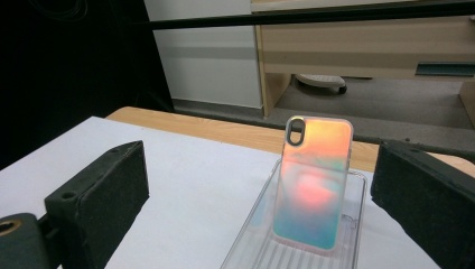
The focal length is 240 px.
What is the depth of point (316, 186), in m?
0.268
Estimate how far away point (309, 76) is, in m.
1.840
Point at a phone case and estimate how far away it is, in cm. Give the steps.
Position in the image: (315, 156)
Edges: (302, 247), (321, 117)
Span in the image = sqrt((321 - 302)**2 + (247 - 117)**2) = 131 px
Physical span ~ 14.7 cm
Distance from the camera = focal length * physical span / span in the image = 240 * 14.7 / 131 = 26.9 cm
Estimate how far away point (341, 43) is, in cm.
120.9
